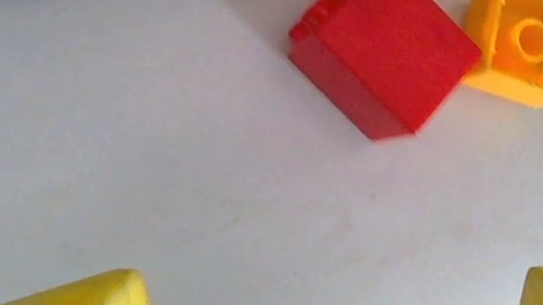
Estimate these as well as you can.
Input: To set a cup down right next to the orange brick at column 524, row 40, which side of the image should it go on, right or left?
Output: Right.
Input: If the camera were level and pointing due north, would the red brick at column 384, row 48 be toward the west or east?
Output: East.
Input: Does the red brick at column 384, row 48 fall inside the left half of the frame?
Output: No.
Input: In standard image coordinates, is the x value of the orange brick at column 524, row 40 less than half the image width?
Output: No.
